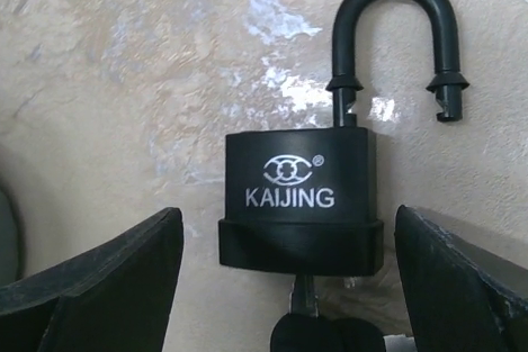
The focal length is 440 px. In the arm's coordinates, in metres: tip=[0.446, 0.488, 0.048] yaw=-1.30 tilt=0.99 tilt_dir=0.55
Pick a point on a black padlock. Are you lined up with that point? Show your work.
Black padlock: pixel (301, 186)
Going straight down, the gripper lands at: (287, 217)
Gap right in the picture ≈ 0.006 m
Gap up in the picture ≈ 0.011 m
Picture right, in the arm's axes = (cos(yaw), sin(yaw)) = (cos(-1.30), sin(-1.30)) = (0.267, -0.964)
Picture up, in the arm's axes = (-sin(yaw), cos(yaw)) = (0.964, 0.267)
Move = gap right × picture right + gap up × picture up = 0.006 × (0.267, -0.964) + 0.011 × (0.964, 0.267) = (0.012, -0.003) m
New position = tip + move = (0.446, 0.488) + (0.012, -0.003) = (0.458, 0.485) m
Distance to move = √(0.012² + (-0.003)²) = 0.012 m
Lined up (within 0.02 m)? 0.012 < 0.02, so yes
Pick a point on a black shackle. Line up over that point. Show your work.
Black shackle: pixel (448, 84)
Going straight down, the gripper lands at: (287, 217)
Gap right in the picture ≈ 0.051 m
Gap up in the picture ≈ 0.043 m
Picture right, in the arm's axes = (cos(yaw), sin(yaw)) = (cos(-1.30), sin(-1.30)) = (0.267, -0.964)
Picture up, in the arm's axes = (-sin(yaw), cos(yaw)) = (0.964, 0.267)
Move = gap right × picture right + gap up × picture up = 0.051 × (0.267, -0.964) + 0.043 × (0.964, 0.267) = (0.055, -0.038) m
New position = tip + move = (0.446, 0.488) + (0.055, -0.038) = (0.501, 0.450) m
Distance to move = √(0.055² + (-0.038)²) = 0.067 m
Already lined up (within 0.02 m)? 0.067 ≥ 0.02, so no
